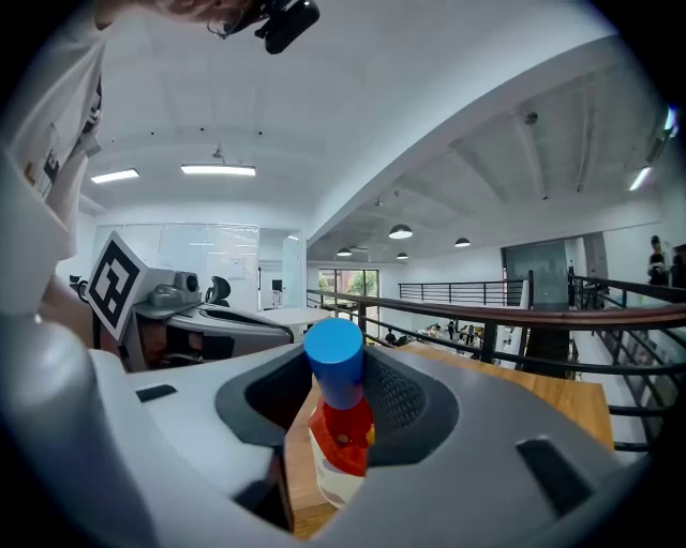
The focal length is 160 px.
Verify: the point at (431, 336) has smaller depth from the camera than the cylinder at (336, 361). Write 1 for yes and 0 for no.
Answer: 0
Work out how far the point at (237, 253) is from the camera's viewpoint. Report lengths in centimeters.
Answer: About 314.5 cm from the camera.
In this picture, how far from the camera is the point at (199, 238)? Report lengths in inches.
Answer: That's 111.4 in.
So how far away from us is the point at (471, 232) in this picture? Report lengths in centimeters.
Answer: Looks like 506.5 cm.
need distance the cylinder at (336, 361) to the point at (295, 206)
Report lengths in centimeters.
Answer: About 404.9 cm.
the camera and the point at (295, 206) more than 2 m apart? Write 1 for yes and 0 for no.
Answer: 1
